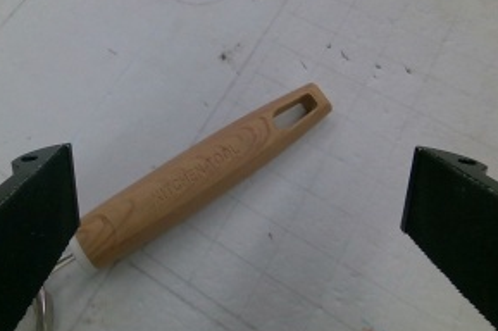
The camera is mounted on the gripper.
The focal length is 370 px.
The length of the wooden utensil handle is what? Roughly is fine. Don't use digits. Five inches
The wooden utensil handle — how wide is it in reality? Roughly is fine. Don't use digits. One inch
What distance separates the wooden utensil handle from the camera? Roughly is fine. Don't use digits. Six inches
